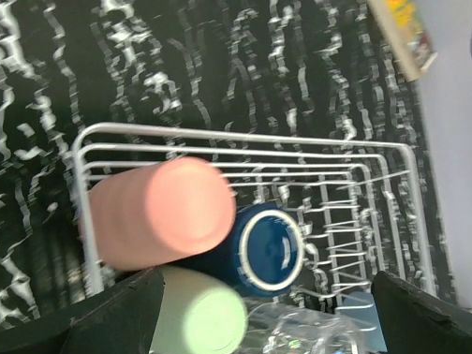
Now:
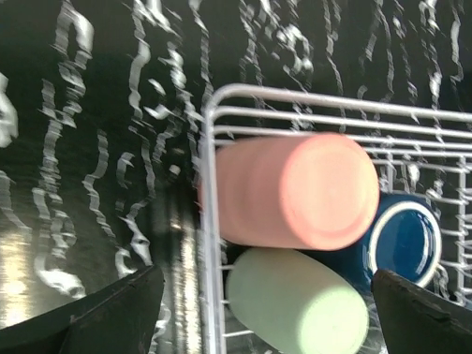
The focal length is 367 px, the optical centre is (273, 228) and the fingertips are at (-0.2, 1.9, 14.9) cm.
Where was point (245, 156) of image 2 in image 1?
[116, 185]
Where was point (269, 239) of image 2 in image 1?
[147, 256]
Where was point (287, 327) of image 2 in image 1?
[174, 331]
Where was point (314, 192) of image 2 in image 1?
[177, 206]
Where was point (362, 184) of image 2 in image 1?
[218, 196]
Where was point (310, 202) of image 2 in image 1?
[174, 216]
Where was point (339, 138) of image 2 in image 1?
[195, 159]
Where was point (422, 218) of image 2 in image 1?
[281, 222]
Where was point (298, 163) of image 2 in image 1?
[159, 184]
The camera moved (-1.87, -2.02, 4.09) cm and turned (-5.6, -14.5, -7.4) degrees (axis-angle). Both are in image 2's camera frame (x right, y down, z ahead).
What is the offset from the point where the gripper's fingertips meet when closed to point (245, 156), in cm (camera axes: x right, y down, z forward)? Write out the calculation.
Same point in image 1: (116, 185)
Lens distortion: small
Corrected for the turn = (116, 185) rotated by (5.6, 14.5, 7.4) degrees = (224, 139)
Parallax in x = 224 - 245 = -21 px
Pixels from centre = 224 - 273 = -49 px
Depth = (focal length * move right - pixels from centre * move ahead) / parallax = (367 * (-1.87) - (-49) * 4.09) / (-21) = (-686.29 - (-200.41)) / (-21) = -485.88 / (-21) = 23.1 cm
Right of the camera = (x - centre x) * depth / focal length = (245 - 273) * 23.1 / 367 = -1.8 cm
Down from the camera = (y - centre y) * depth / focal length = (156 - 228) * 23.1 / 367 = -4.5 cm
From the fingertips = (right, down, depth) - fingertips = (-1.8, -4.5, 23.1) - (-0.2, 1.9, 14.9) = (-1.6, -6.4, 8.2) cm
Between the fingers? no
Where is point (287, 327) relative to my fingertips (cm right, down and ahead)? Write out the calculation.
Same point in image 1: (174, 331)
Lens distortion: small
Corrected for the turn = (174, 331) rotated by (5.6, 14.5, 7.4) degrees = (261, 283)
Parallax in y = 283 - 327 = -44 px
Pixels from centre = 283 - 228 = 55 px
Depth = (focal length * move down - pixels from centre * move ahead) / parallax = (367 * (-2.02) - 55 * 4.09) / (-44) = (-741.34 - 224.95) / (-44) = -966.29 / (-44) = 22.0 cm
Right of the camera = (x - centre x) * depth / focal length = (287 - 273) * 22.0 / 367 = 0.8 cm
Down from the camera = (y - centre y) * depth / focal length = (327 - 228) * 22.0 / 367 = 5.9 cm
From the fingertips = (right, down, depth) - fingertips = (0.8, 5.9, 22.0) - (-0.2, 1.9, 14.9) = (1.0, 4.0, 7.1) cm
Between the fingers? no
